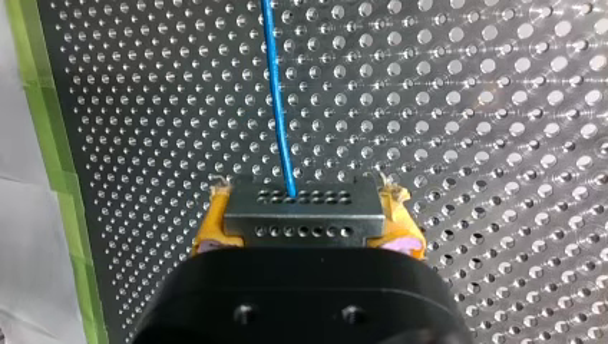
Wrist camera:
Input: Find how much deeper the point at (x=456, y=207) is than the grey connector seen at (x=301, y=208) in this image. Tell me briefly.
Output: Around 194 millimeters, I think.
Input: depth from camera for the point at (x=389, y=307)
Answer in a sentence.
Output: I'd estimate 74 millimeters.
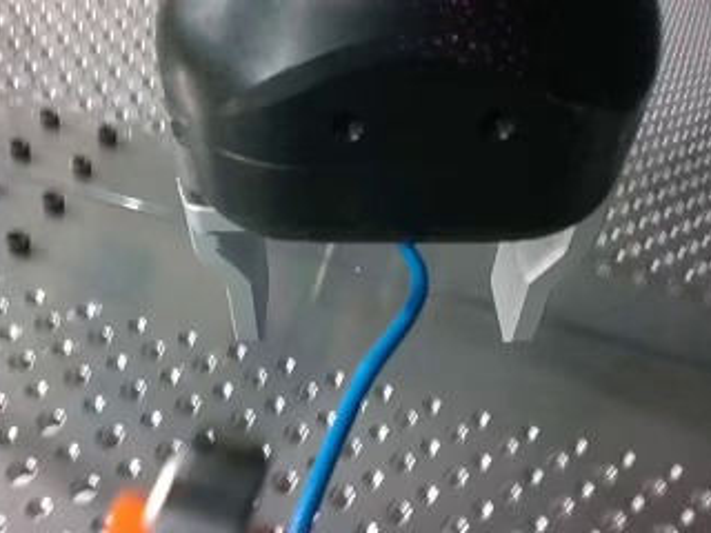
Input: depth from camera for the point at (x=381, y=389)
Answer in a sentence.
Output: I'd estimate 267 millimeters.
